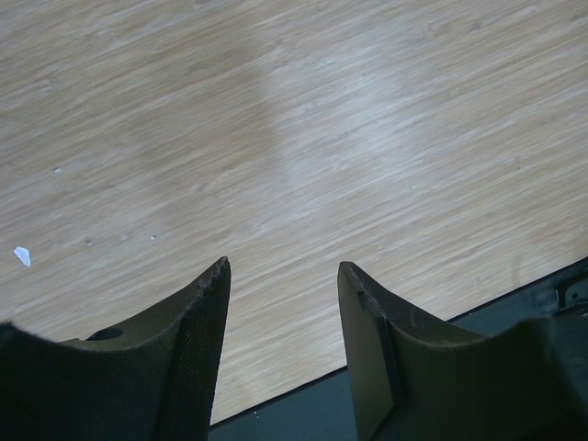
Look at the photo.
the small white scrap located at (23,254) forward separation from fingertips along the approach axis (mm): 68
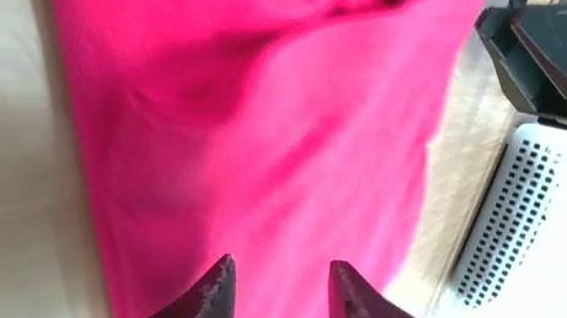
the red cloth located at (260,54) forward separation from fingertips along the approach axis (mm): 40
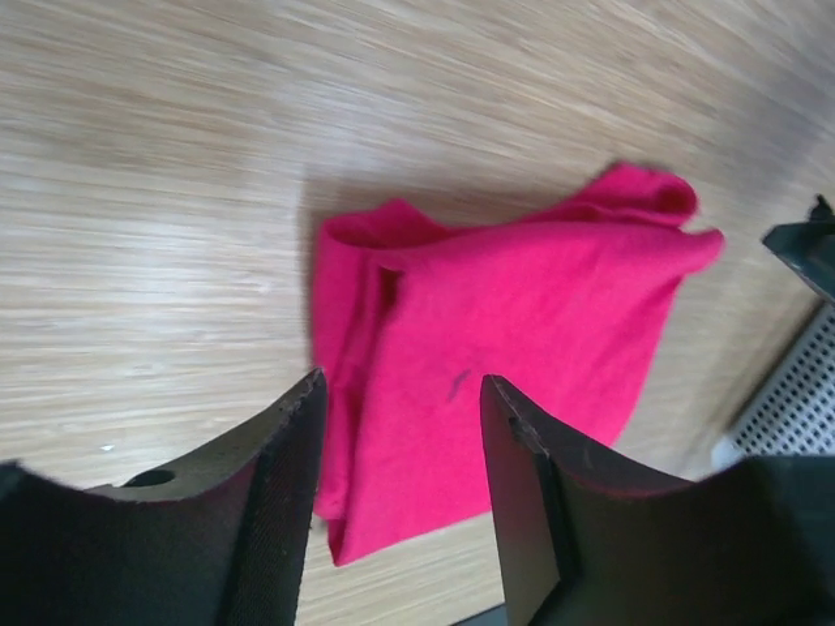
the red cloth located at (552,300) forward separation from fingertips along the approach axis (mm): 95
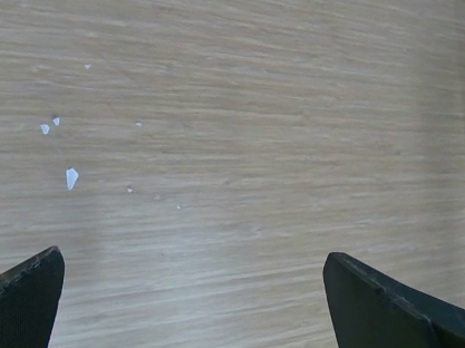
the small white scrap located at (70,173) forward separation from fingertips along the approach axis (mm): 151
